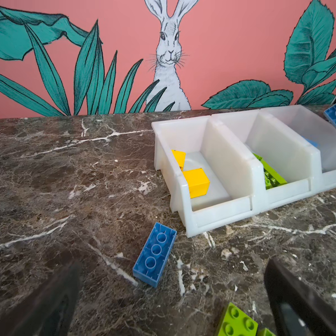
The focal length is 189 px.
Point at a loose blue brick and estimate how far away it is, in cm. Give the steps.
Position in the image: (154, 257)
Edges: (142, 248), (166, 259)
Span in pixels = sqrt((166 - 142)^2 + (259 - 248)^2) = 26 px
Actual span ≈ 3.3 cm
Distance = focal length * actual span / span in pixels = 189 * 3.3 / 26 = 24.0 cm
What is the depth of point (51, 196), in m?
0.302
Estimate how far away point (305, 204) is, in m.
0.337
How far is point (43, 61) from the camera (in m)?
0.416
